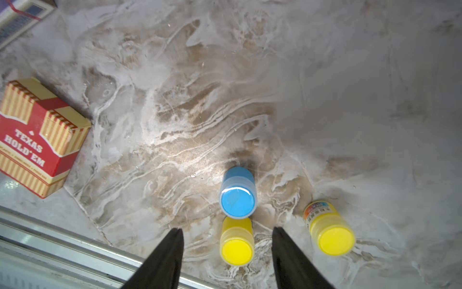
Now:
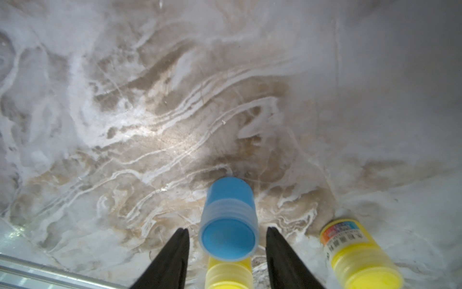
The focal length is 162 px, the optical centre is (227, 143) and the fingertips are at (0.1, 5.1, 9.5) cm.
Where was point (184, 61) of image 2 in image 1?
[213, 94]
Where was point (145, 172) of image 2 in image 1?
[182, 163]
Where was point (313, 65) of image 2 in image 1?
[288, 96]
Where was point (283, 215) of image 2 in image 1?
[276, 197]
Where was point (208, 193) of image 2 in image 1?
[223, 178]
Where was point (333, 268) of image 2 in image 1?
[310, 233]
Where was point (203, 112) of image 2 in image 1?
[222, 123]
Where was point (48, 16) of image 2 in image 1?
[140, 70]
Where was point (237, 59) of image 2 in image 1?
[244, 92]
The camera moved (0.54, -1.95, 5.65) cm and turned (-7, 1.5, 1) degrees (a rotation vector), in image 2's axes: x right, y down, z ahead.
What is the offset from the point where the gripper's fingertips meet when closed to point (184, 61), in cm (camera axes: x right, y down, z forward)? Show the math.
In image 1: (213, 94)
Lens distortion: small
Corrected for the turn = (213, 94) rotated by (7, -1.5, -1) degrees = (207, 72)
Parallax in x = 207 − 184 = 23 px
Pixels from centre = 207 − 227 = -20 px
Depth = (focal length × move right − pixels from centre × move ahead) / parallax = (162 × 0.54 − (-20) × 5.65) / 23 = (87.48 − (-113)) / 23 = 200.48 / 23 = 8.7 cm
Right of the camera ≈ -2.3 cm
Down from the camera ≈ -4.1 cm
From the fingertips = (right, down, depth) − fingertips = (-2.3, -4.1, 8.7) − (0.1, 5.1, 9.5) = (-2.4, -9.2, -0.8) cm
Between the fingers? no
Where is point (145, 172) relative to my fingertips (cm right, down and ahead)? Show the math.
In image 1: (182, 163)
Lens distortion: small
Corrected for the turn = (182, 163) rotated by (7, -1.5, -1) degrees = (178, 144)
Parallax in x = 178 − 145 = 33 px
Pixels from centre = 178 − 227 = -49 px
Depth = (focal length × move right − pixels from centre × move ahead) / parallax = (162 × 0.54 − (-49) × 5.65) / 33 = (87.48 − (-276.85)) / 33 = 364.33 / 33 = 11.0 cm
Right of the camera = (x − centre x) × depth / focal length = (145 − 227) × 11.0 / 162 = -5.6 cm
Down from the camera = (y − centre y) × depth / focal length = (172 − 143) × 11.0 / 162 = 2.0 cm
From the fingertips = (right, down, depth) − fingertips = (-5.6, 2.0, 11.0) − (0.1, 5.1, 9.5) = (-5.7, -3.1, 1.5) cm
Between the fingers? no
